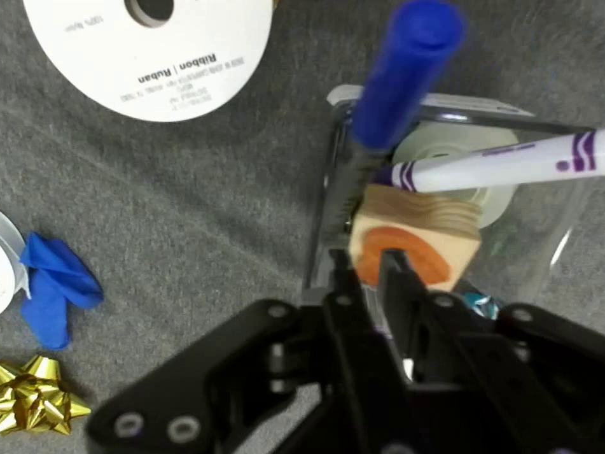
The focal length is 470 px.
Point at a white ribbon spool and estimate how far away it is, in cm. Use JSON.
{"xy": [191, 70], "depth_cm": 20.9}
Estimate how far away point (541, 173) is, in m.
0.149
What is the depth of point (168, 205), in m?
0.265
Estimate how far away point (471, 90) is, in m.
0.239
